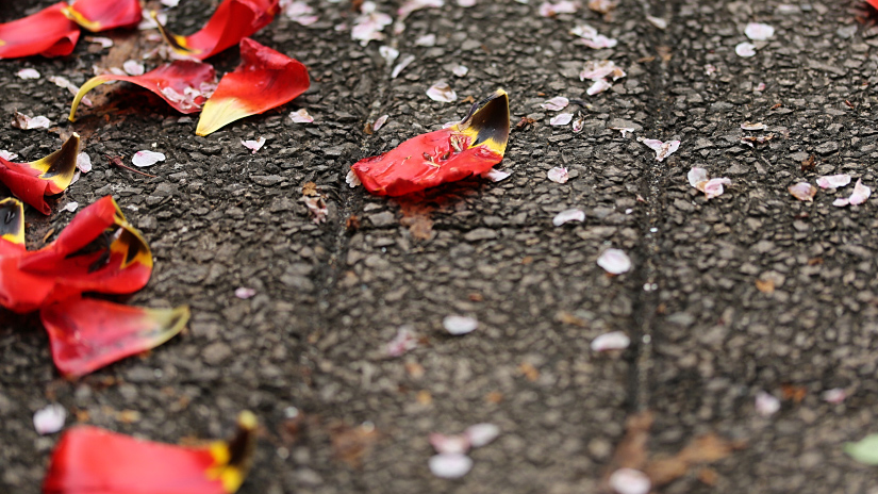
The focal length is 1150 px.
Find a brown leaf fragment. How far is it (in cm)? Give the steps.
Pixel: (689, 458)
Edge pixels: (648, 476), (742, 444)
Span in pixels = sqrt((742 - 648)**2 + (476 - 444)**2) = 99 px
Physical span ~ 3.3 cm
Depth = focal length * physical span / span in pixels = 1150 * 3.3 / 99 = 38.3 cm
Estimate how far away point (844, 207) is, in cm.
44.7
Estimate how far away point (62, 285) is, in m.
0.405
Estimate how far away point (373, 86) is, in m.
0.513
